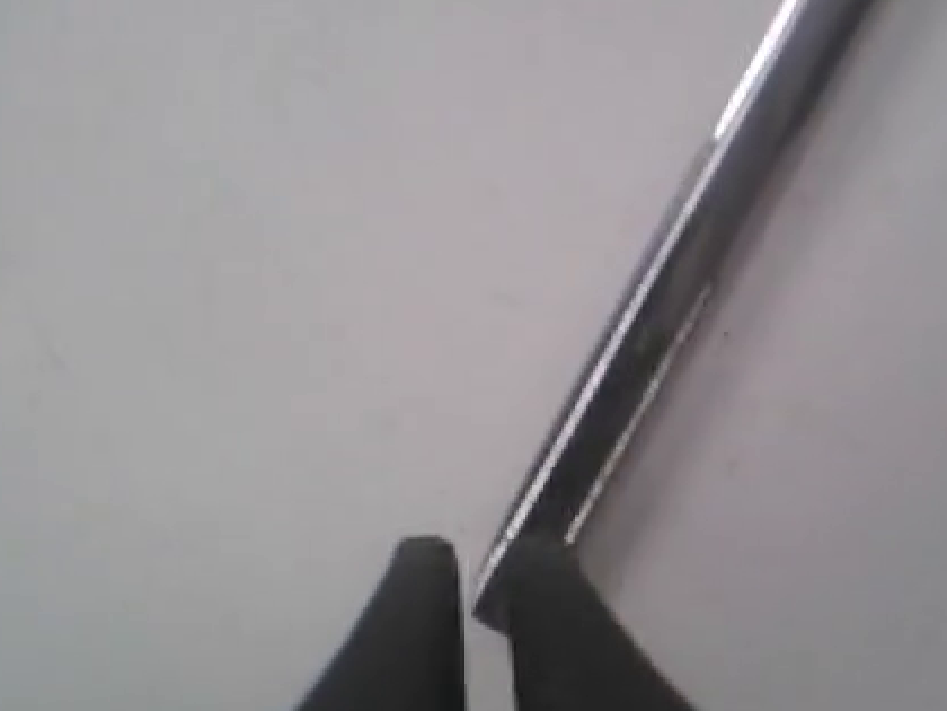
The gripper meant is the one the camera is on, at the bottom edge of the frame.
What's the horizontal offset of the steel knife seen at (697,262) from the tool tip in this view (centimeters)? right 3.4 cm
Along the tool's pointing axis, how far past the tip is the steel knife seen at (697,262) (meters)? 0.055 m
